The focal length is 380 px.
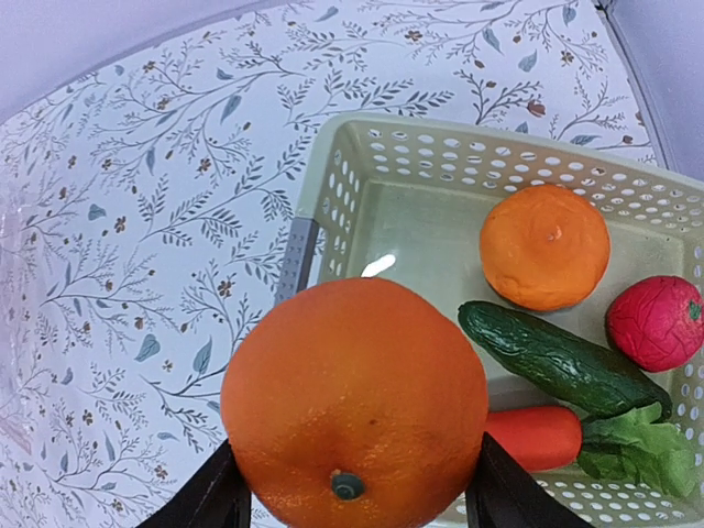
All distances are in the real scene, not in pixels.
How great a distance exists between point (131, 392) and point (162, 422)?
0.141 ft

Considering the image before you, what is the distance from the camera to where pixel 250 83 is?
12.45 inches

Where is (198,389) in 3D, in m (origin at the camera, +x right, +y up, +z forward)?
(-0.126, -0.104, 0.275)

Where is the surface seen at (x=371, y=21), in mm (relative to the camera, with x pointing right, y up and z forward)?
(17, 228, 306)

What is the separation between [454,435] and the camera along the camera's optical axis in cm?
7.3

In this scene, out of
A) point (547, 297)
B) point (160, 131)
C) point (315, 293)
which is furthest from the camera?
point (160, 131)

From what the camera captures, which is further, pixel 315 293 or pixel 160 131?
pixel 160 131

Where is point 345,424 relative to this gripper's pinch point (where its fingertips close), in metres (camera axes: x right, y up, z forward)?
(-0.003, 0.021, -0.024)

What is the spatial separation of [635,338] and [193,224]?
0.34 m

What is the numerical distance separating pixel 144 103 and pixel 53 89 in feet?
0.83

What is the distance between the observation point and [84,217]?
331 mm

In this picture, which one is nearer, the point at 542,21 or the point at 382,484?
the point at 382,484

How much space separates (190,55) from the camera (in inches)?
13.41

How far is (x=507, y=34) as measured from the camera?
279 millimetres

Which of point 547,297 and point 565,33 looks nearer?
point 547,297

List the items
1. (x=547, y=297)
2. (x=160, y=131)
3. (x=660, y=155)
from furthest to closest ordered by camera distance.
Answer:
(x=160, y=131) → (x=660, y=155) → (x=547, y=297)

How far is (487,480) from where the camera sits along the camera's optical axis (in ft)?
0.24

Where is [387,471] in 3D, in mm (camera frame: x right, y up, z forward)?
(7, -43, 68)

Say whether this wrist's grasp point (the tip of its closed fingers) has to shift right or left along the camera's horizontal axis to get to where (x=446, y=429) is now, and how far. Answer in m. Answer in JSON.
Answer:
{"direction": "right", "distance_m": 0.018}

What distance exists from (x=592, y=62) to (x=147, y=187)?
0.43 m

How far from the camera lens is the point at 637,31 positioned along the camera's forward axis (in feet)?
0.90

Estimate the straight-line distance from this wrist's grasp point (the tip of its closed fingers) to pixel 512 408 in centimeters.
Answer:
17.9

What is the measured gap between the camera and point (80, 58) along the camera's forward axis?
0.38 metres

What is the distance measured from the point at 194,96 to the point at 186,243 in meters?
0.15

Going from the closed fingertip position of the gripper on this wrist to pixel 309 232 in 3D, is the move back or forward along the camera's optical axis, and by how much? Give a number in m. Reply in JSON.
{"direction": "forward", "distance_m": 0.098}

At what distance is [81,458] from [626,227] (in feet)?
1.80

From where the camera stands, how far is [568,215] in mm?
192
